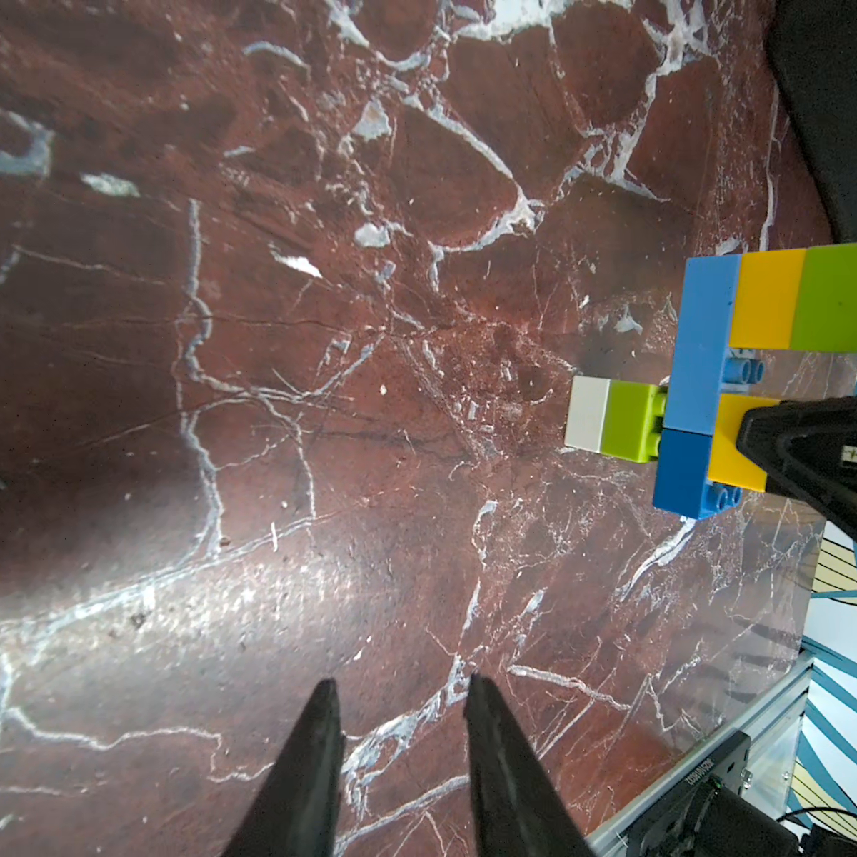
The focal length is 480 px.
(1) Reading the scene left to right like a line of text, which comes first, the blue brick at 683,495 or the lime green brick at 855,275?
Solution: The blue brick
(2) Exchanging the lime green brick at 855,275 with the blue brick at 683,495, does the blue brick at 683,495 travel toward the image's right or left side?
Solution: Right
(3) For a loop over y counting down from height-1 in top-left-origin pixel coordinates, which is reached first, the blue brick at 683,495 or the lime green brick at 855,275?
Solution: The blue brick
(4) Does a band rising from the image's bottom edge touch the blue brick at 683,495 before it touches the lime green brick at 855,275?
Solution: Yes
